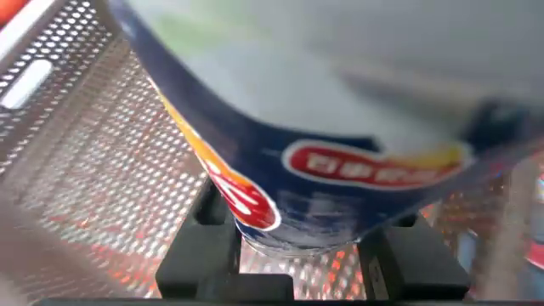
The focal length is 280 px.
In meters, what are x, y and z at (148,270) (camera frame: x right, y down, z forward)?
(-0.125, 0.116, 0.280)

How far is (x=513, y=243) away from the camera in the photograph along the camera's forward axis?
0.554ft

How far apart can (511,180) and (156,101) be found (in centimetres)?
36.0

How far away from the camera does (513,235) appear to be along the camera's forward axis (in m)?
0.171

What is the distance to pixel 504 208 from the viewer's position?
179 millimetres

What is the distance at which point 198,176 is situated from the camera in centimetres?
30.7

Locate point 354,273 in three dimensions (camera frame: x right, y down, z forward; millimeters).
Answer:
(72, 101, 240)

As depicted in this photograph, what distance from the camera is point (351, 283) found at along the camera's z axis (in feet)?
0.782

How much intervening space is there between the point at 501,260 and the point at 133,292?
30.6 cm

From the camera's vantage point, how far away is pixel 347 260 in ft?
0.796

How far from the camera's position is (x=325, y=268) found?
9.66 inches

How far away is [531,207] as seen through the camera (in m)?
0.174

